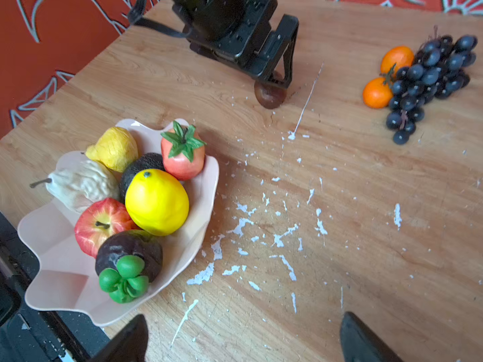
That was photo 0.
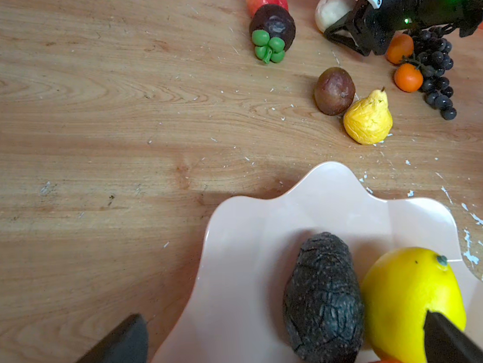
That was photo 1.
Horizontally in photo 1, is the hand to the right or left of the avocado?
left

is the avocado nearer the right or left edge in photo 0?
left

